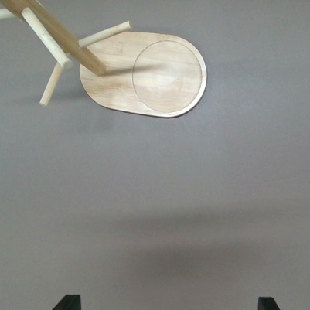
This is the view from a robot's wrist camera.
<question>Approach-axis distance from fingertips to the rack at (148, 73), please.
(A) 14.5 in
(B) 9.7 in
(C) 6.5 in</question>
<answer>A</answer>
<question>How far must the arm move sideways so the gripper is aligned with the rack at (148, 73)?
(A) right: 2.4 in
(B) left: 2.4 in</question>
<answer>B</answer>
<question>How far is the rack at (148, 73) displaced vertically from the end effector's aim, in the end effector frame?
(A) down: 9.0 in
(B) up: 9.0 in</question>
<answer>B</answer>
